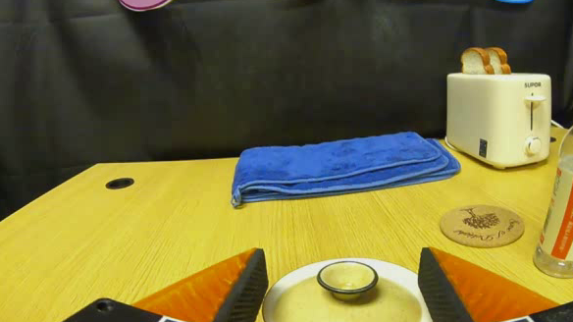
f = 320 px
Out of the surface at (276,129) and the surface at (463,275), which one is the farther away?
The surface at (276,129).
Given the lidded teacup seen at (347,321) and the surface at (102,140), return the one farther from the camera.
The surface at (102,140).
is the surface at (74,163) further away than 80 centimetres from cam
Nope.
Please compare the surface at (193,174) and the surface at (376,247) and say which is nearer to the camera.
The surface at (376,247).
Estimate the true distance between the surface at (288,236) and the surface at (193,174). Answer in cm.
Approx. 27.8 centimetres.
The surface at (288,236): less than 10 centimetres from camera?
Nope.
